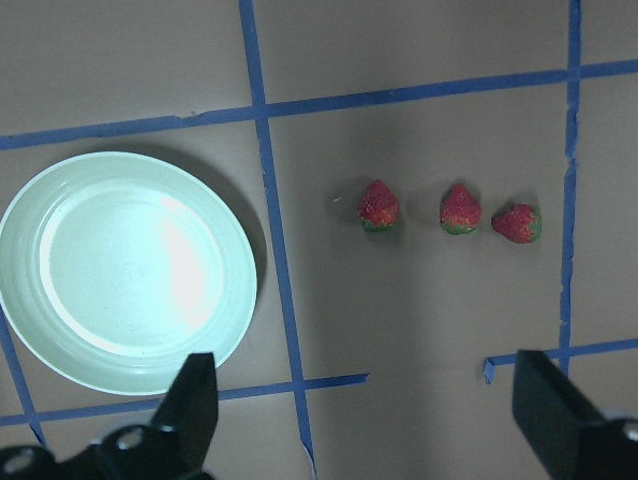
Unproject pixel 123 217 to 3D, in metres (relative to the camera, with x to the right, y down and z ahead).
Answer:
(-0.150, -0.017, 0.390)

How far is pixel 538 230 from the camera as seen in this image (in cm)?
37.9

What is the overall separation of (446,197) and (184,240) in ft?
0.685

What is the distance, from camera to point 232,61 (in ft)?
1.189

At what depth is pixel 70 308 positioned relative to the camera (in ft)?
1.342

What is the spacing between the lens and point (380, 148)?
1.260ft

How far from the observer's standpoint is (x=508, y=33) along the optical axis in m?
0.362

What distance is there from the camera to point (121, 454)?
0.311 ft

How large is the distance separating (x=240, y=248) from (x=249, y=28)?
0.159 meters

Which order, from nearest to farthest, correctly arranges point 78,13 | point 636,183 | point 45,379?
point 78,13
point 636,183
point 45,379

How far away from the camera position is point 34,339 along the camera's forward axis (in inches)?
15.79

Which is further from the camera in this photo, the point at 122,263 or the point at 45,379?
the point at 45,379

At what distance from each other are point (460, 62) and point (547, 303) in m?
0.214

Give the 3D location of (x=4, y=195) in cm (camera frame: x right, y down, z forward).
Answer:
(-24.0, -3.4, 38.7)

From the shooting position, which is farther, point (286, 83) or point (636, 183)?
point (636, 183)

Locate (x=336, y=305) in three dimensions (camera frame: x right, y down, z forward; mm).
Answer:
(14, 55, 421)

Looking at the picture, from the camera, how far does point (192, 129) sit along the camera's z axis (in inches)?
14.78

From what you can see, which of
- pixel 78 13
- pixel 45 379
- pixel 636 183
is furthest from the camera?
pixel 45 379

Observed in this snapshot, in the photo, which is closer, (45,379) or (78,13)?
(78,13)

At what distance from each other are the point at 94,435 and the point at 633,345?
0.488 metres

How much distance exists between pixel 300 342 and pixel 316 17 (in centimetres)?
25.6

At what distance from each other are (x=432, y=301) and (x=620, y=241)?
163mm

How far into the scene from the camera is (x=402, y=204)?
15.66 inches
